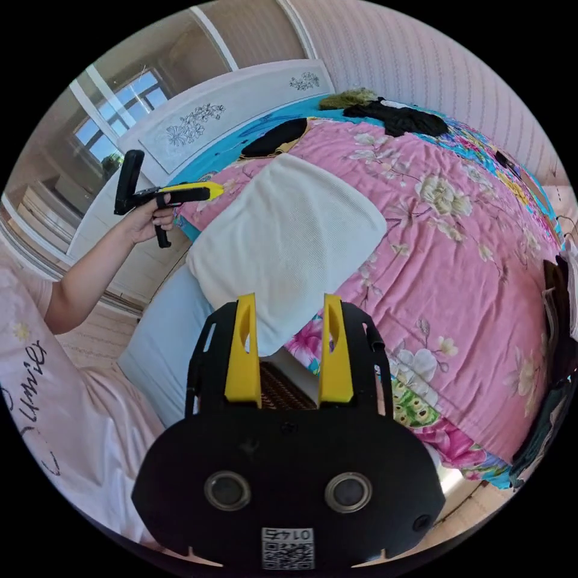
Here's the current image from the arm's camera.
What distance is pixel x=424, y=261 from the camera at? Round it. ~20 centimeters
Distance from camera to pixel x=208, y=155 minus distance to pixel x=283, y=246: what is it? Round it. ~43 centimeters
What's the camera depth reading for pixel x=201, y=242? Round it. ~25 centimeters
